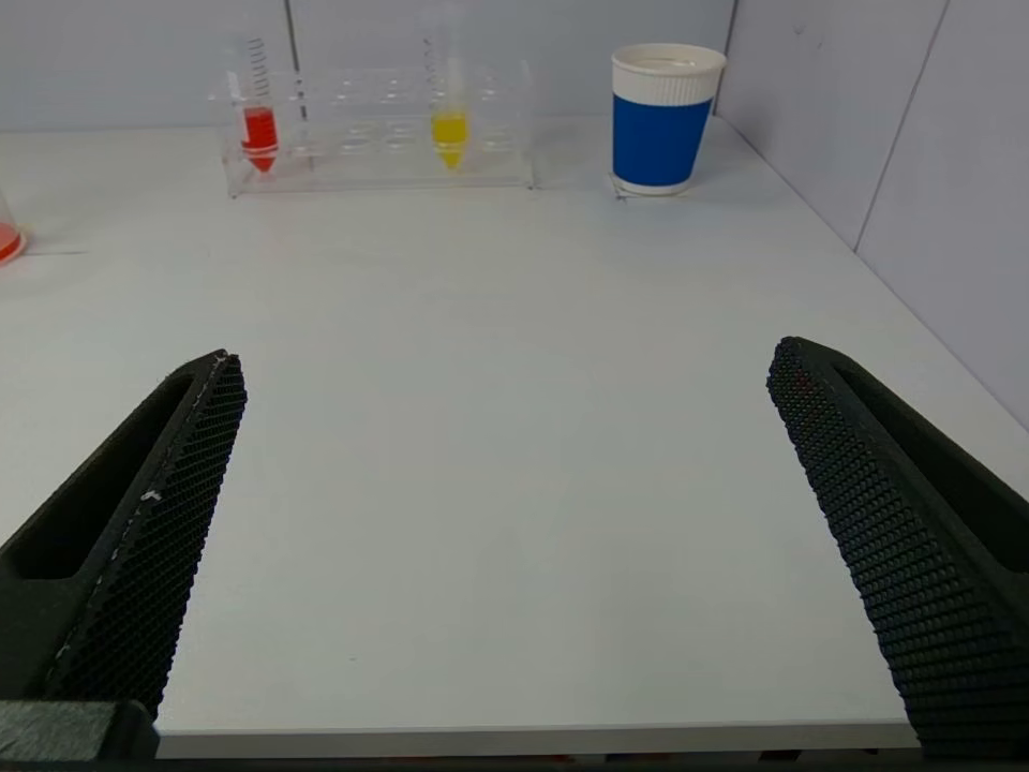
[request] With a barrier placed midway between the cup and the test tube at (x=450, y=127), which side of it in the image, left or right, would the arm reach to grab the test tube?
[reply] Left.
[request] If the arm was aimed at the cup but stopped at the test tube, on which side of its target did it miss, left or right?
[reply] Left.
